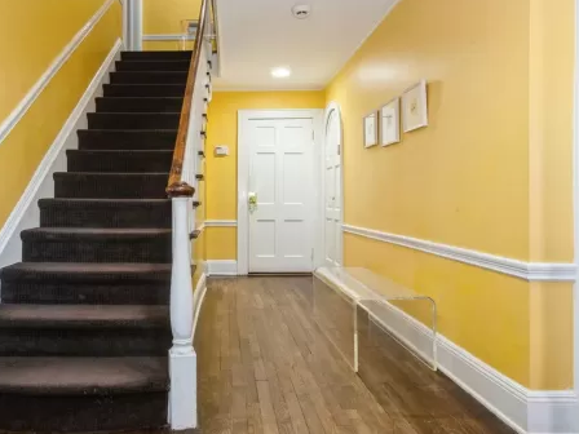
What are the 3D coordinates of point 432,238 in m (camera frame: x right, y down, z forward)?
(0.83, 0.12, 2.84)

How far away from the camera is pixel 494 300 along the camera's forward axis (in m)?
2.27

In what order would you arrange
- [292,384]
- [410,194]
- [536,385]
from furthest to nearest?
[410,194] > [292,384] > [536,385]

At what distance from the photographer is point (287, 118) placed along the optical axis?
5707mm

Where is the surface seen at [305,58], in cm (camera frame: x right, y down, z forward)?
(14, -155, 442)

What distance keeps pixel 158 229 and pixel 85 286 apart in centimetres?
59

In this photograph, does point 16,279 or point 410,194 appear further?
point 410,194

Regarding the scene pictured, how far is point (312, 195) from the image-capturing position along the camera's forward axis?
5.74 metres

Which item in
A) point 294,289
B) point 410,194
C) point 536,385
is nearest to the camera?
point 536,385

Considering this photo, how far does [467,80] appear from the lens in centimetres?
243

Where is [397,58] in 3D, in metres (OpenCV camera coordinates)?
(0.74, -1.12, 3.28)

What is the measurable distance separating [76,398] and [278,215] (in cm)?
404

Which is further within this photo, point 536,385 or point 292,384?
point 292,384

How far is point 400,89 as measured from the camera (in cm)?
326

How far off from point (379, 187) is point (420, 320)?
46.1 inches

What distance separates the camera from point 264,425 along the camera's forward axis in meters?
1.99

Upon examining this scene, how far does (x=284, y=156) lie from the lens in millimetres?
5710

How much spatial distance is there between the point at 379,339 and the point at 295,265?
249cm

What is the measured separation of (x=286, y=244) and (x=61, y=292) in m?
3.60

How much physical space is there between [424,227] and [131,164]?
2.09 meters

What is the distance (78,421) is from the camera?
71.5 inches

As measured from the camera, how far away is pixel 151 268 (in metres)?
2.43

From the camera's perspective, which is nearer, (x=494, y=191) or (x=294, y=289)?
(x=494, y=191)
